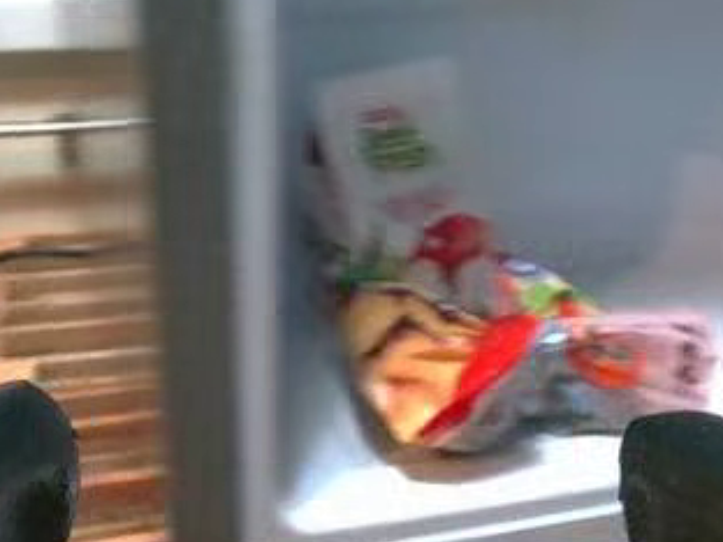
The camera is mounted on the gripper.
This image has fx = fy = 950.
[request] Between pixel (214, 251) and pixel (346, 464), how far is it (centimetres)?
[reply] Roughly 11.6 cm.
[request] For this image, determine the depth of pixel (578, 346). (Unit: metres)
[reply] About 0.344 m.
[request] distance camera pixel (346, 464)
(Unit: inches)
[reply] The depth is 13.0 in.
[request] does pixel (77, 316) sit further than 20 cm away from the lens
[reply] Yes
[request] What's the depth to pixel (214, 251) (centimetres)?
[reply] 24.8 cm, roughly.
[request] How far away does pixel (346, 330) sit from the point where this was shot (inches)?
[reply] I'd estimate 14.4 in.
